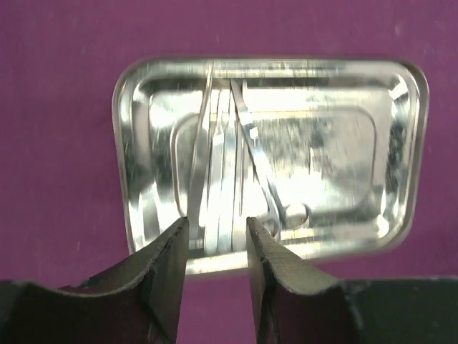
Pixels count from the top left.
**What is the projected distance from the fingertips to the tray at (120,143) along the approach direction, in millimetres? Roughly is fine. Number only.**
70

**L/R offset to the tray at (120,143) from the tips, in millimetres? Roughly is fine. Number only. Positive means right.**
-73

